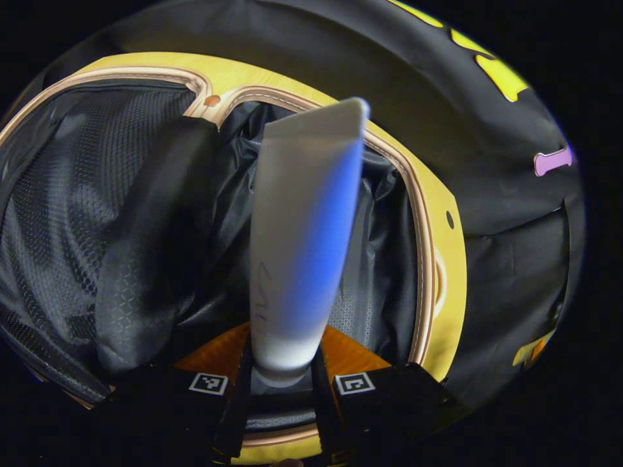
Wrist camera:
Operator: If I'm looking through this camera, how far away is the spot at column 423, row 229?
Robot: 18.6 centimetres
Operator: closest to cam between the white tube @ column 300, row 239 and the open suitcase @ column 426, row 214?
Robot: the white tube
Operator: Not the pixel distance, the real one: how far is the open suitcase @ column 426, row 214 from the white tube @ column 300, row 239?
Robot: 18.4 centimetres
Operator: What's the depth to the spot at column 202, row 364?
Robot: 6.5 centimetres
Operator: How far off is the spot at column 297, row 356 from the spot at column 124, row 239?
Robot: 10.5 centimetres
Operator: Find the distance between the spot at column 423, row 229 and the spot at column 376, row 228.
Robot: 5.9 centimetres
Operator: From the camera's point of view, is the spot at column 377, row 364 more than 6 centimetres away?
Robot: yes
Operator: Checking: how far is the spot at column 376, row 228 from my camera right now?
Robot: 23.2 centimetres
